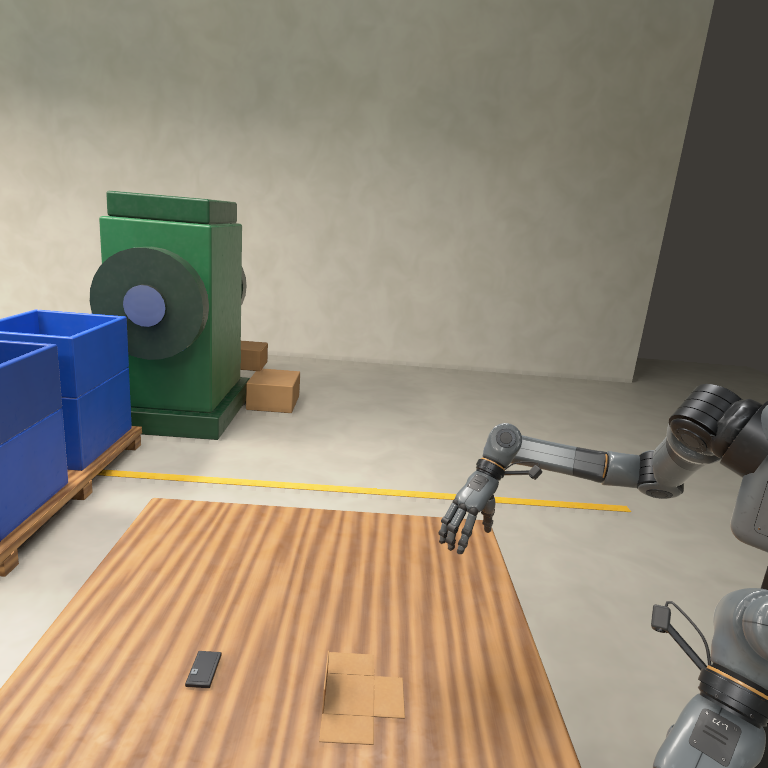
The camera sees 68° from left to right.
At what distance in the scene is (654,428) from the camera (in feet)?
17.566

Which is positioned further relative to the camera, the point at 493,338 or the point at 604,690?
the point at 493,338

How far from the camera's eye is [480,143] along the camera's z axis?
6.170 meters

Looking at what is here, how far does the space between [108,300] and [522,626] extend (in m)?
3.470

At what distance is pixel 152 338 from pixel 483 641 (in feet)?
10.758

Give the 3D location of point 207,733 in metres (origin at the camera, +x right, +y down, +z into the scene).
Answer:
(-0.320, 0.633, 1.023)

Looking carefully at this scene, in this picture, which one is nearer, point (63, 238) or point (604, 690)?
point (604, 690)

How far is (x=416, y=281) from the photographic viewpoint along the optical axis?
658.5 centimetres

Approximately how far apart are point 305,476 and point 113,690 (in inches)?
105.61

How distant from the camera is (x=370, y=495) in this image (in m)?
3.596

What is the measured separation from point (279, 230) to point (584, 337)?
12.502 ft

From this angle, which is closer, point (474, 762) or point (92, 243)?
point (474, 762)

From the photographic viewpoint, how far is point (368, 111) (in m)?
6.065

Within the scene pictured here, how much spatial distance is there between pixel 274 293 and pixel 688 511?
4.763 meters

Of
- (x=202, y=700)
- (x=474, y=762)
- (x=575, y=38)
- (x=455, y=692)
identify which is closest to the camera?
(x=474, y=762)

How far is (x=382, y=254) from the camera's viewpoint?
649.3 centimetres

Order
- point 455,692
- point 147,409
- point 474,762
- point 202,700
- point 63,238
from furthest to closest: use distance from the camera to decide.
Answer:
point 63,238, point 147,409, point 455,692, point 202,700, point 474,762

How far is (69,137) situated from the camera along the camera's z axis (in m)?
6.099

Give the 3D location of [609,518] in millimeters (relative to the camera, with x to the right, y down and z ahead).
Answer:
(1425, 850, 3568)

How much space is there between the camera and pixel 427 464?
412.8cm

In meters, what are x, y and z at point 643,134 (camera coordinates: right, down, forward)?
(2.834, -2.725, 6.166)

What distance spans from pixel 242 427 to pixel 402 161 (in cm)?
353.3

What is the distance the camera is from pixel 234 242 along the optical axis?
454.2 centimetres
